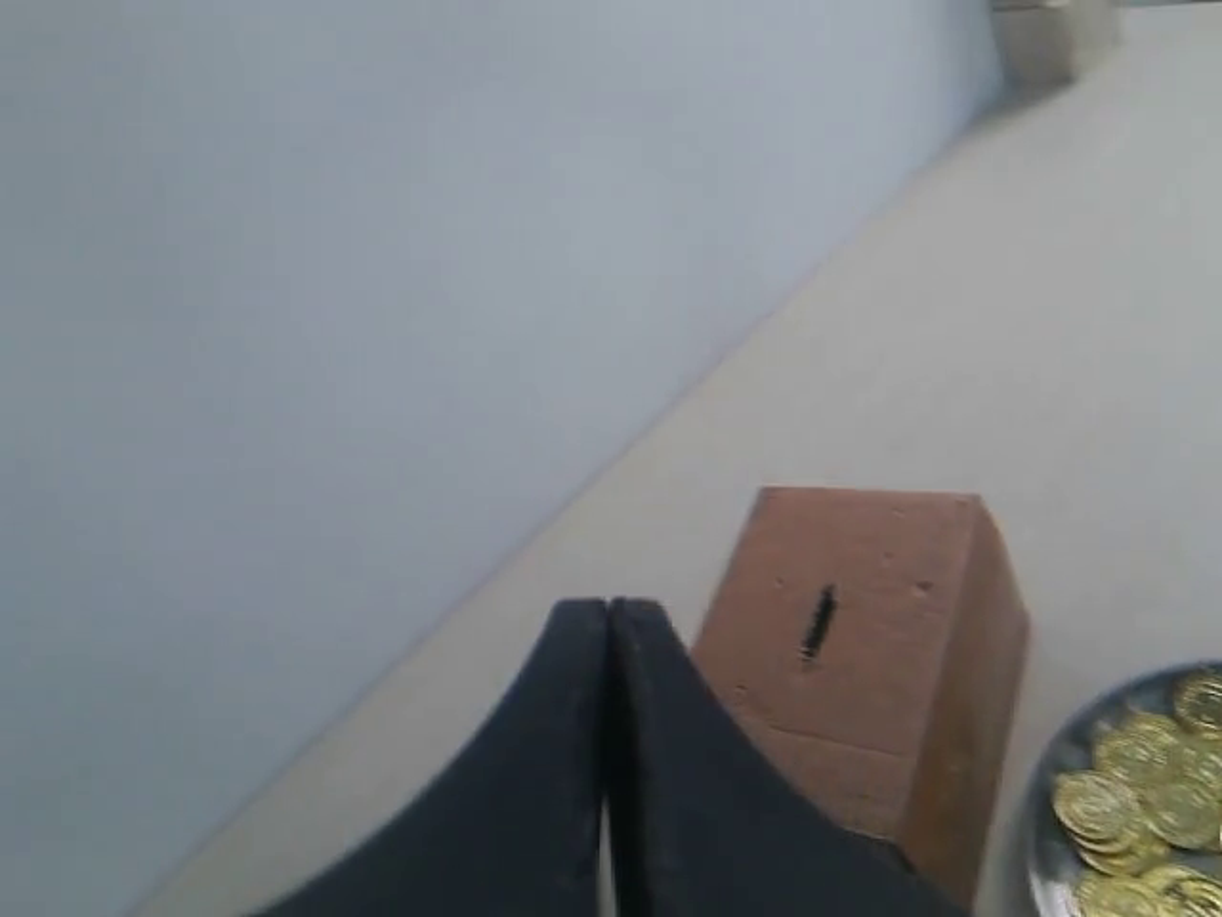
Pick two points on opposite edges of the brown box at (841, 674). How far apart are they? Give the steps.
True size ~ 16.8 cm
Opposite edges: (696, 644), (1012, 710)
Size in pixels = sqrt((1012 - 696)**2 + (710 - 644)**2) = 323 px
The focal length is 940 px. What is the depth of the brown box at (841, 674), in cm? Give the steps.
Depth = focal length * true size / size in pixels = 940 * 16.8 / 323 = 48.9 cm
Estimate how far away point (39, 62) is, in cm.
52.4
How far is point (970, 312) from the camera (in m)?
0.782
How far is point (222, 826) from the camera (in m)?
0.763
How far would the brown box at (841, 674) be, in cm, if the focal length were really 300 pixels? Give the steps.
Depth = focal length * true size / size in pixels = 300 * 16.8 / 323 = 15.6 cm
